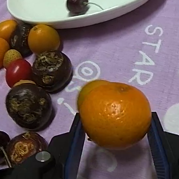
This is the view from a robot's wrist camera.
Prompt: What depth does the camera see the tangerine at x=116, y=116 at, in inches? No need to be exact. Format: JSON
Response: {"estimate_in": 4}

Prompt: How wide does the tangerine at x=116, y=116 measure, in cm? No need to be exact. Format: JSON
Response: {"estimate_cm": 4}

